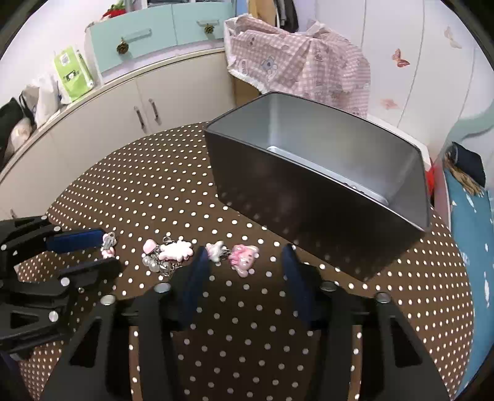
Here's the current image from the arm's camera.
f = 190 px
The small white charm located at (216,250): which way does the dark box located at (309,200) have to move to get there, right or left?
Left

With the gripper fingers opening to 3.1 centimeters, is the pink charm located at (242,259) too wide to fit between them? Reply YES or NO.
NO

